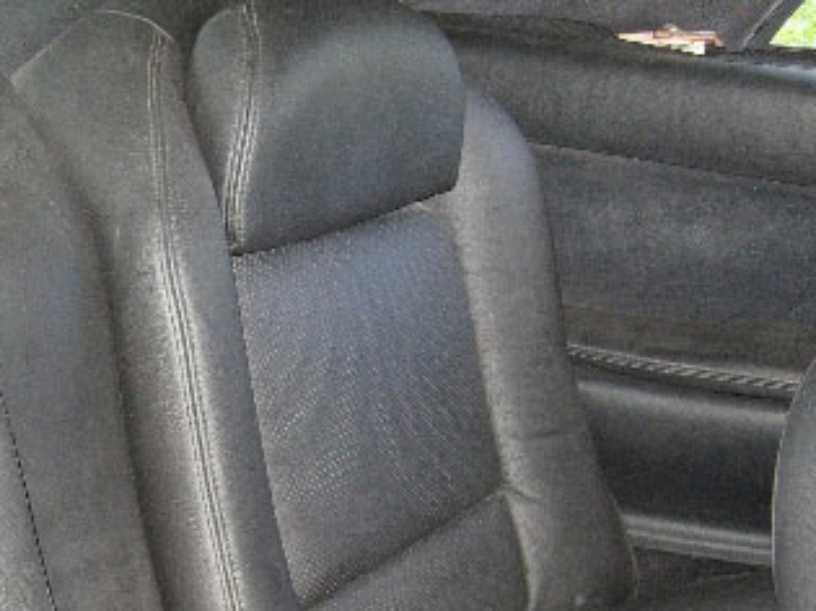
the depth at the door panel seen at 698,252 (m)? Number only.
2.911
